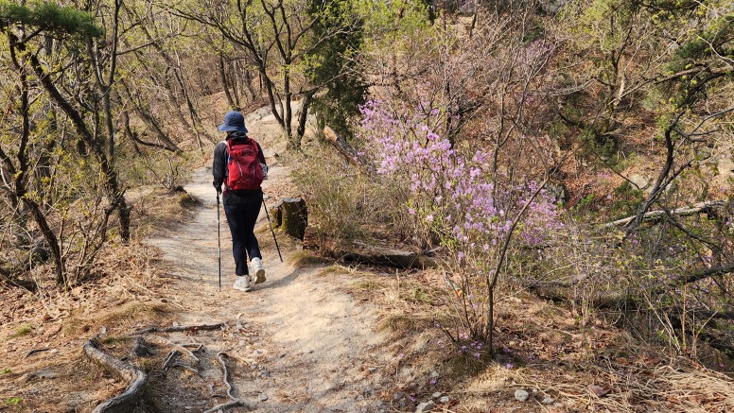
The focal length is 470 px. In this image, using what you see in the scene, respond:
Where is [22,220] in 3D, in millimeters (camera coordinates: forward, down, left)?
(5695, 174, 4270)

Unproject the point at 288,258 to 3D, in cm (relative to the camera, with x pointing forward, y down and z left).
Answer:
(676, 75, 113)

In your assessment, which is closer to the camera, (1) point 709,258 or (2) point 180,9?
(1) point 709,258

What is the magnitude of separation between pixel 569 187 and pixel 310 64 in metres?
9.72

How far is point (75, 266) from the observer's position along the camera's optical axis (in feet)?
18.7

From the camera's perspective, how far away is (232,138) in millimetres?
5594

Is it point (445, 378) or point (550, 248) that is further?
point (550, 248)

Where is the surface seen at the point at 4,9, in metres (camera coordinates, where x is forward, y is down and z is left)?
(4.08, -1.77, 3.26)

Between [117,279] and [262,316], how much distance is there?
2.06 m

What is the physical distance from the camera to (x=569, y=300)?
13.9 feet

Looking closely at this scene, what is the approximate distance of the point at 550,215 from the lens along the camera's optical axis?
513 centimetres

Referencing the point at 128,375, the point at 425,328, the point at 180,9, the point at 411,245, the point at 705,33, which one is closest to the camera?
the point at 128,375

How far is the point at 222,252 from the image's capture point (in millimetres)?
7842

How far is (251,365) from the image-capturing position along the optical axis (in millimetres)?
4079

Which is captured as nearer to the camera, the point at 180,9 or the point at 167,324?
the point at 167,324

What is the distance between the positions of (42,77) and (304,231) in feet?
13.2

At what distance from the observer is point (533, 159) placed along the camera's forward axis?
7.63m

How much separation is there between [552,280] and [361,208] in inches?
142

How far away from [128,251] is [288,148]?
27.3 ft

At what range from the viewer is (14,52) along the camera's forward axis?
4.58 m

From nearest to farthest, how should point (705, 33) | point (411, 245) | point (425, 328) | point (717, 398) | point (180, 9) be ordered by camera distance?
point (717, 398)
point (425, 328)
point (411, 245)
point (705, 33)
point (180, 9)

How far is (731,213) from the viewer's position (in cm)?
442

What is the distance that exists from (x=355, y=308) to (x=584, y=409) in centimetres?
240
